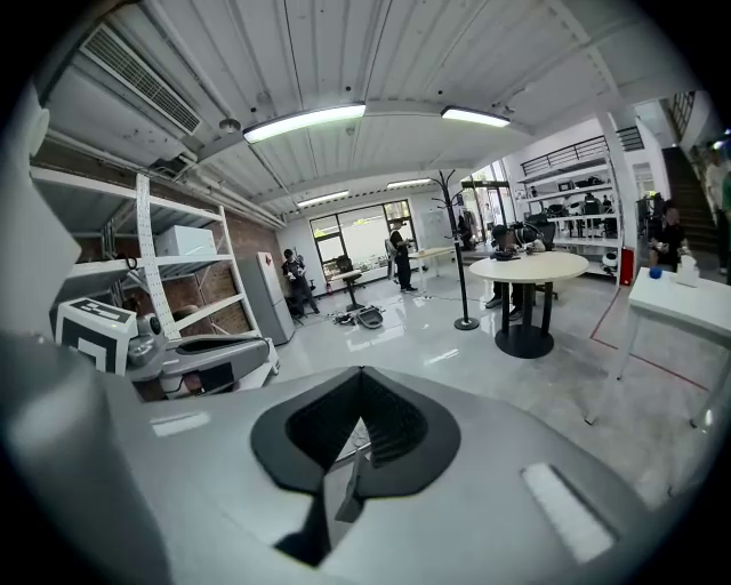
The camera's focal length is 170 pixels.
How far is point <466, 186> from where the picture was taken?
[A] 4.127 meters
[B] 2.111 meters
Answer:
A
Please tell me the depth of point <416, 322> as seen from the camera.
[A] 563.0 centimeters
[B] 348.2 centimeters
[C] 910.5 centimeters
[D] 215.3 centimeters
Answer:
D
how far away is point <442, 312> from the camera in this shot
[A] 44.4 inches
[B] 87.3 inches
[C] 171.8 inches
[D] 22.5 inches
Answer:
B
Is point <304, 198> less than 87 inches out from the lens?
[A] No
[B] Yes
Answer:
A
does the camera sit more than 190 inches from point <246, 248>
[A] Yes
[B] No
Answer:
B
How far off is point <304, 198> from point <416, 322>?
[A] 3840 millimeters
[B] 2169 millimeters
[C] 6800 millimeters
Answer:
A
